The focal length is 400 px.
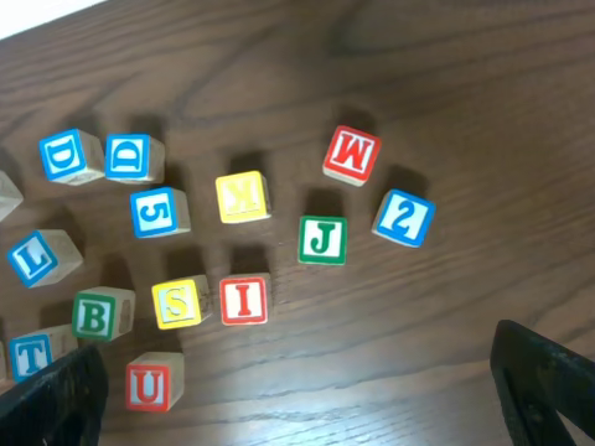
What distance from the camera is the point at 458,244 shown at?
0.28 meters

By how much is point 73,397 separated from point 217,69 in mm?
265

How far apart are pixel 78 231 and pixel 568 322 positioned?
1.174ft

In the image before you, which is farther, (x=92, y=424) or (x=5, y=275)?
(x=5, y=275)

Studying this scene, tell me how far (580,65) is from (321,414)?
30.4 centimetres

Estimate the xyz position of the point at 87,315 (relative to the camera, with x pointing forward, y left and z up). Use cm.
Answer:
(26.9, 14.3, -6.3)

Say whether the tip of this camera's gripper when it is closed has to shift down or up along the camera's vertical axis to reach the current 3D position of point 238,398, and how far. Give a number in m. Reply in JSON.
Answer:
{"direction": "down", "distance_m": 0.093}

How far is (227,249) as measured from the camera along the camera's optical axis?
0.965ft

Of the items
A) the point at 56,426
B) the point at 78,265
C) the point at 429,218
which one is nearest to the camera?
the point at 56,426

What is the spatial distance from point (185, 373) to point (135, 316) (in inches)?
2.21

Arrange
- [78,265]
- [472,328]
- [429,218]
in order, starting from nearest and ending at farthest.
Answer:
1. [429,218]
2. [472,328]
3. [78,265]

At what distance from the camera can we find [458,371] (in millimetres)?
280

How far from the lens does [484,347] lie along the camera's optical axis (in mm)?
280

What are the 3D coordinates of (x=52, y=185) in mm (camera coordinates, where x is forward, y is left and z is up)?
(305, 190, 30)

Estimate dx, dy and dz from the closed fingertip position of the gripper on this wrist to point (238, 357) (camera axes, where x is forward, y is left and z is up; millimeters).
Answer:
(196, 40, -63)

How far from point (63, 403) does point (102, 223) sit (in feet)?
0.81

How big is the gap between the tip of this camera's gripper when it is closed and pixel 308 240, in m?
0.17

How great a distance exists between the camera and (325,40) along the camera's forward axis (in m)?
0.29

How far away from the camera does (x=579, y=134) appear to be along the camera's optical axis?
0.28m

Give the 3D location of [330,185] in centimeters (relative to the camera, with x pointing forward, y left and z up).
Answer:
(29.1, -2.3, 2.7)

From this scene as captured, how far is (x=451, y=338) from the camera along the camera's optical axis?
0.923 ft

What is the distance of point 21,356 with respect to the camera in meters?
0.27

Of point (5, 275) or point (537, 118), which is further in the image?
point (5, 275)

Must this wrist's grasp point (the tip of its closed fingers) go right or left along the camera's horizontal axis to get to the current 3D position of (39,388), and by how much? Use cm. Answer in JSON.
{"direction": "left", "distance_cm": 4.4}

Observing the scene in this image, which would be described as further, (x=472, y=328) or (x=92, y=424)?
(x=472, y=328)

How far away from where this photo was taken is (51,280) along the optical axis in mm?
288

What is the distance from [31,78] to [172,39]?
4.67 inches
